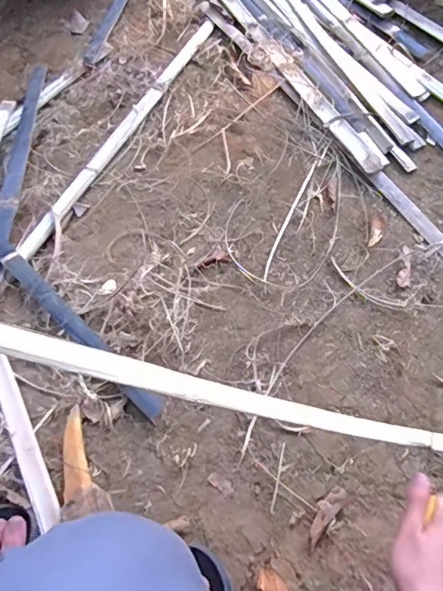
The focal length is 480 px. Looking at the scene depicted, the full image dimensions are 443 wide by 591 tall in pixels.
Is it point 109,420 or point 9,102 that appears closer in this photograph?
point 109,420

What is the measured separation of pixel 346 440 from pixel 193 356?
0.256m

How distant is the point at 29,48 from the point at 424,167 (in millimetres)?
989

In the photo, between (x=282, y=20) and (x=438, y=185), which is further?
(x=282, y=20)

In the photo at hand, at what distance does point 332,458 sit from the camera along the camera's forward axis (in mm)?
707

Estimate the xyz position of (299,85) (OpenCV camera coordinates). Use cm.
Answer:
(17.2, -46.2, 100.1)

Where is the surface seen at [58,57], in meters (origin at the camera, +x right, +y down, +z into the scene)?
(-0.396, -0.580, 1.128)

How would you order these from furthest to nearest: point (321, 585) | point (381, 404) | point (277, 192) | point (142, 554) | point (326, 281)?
point (277, 192) > point (326, 281) > point (381, 404) > point (321, 585) > point (142, 554)

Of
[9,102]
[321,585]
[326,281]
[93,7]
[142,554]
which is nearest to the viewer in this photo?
[142,554]

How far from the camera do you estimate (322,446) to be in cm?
71.5

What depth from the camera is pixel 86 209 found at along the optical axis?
920mm

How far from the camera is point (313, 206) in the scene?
0.891 m

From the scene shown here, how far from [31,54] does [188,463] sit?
1029 millimetres

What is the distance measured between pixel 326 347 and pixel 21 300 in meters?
0.510

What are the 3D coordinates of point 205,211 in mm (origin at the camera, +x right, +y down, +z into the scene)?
(-29, -158, 890)

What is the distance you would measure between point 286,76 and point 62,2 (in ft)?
2.199

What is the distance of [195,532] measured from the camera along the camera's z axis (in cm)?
68.2

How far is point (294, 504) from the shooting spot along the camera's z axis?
26.88 inches

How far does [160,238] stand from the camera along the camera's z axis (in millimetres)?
859

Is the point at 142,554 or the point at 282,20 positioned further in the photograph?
the point at 282,20

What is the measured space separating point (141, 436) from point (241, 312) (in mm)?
240

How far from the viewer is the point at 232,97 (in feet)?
3.376

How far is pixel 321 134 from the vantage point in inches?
37.35
